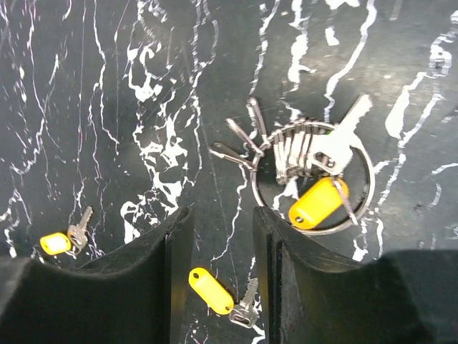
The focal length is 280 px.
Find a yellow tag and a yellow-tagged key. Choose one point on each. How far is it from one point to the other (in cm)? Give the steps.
Yellow tag: pixel (54, 244), depth ≈ 30.0 cm
Yellow-tagged key: pixel (202, 282), depth ≈ 24.8 cm
Difference in the image plane ≈ 16.6 cm
Depth difference = 30.0 − 24.8 = 5.2 cm
Total distance = √(difference in the image plane² + depth difference²) = √(16.6² + 5.2²) = 17.4 cm
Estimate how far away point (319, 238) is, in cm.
20.9
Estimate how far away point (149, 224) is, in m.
0.26
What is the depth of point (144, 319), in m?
0.06
